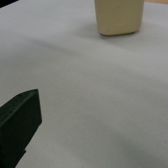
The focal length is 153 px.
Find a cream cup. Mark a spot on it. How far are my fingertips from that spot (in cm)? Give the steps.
Where the fingertips would meet: pixel (109, 93), depth: about 11.2 cm
Cream cup: pixel (119, 15), depth: about 25.5 cm
Forward = object depth - fingertip depth = 25.5 - 11.2 = 14.3 cm
Right of the fingertips: about 2.9 cm
Down from the fingertips: about -12.1 cm
Total distance = sqrt(forward^2 + right^2 + down^2) = sqrt(14.3^2 + 2.9^2 + (-12.1)^2) = 19.0 cm
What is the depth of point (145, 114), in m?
0.168
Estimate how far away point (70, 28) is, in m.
0.335
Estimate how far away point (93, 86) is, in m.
0.206
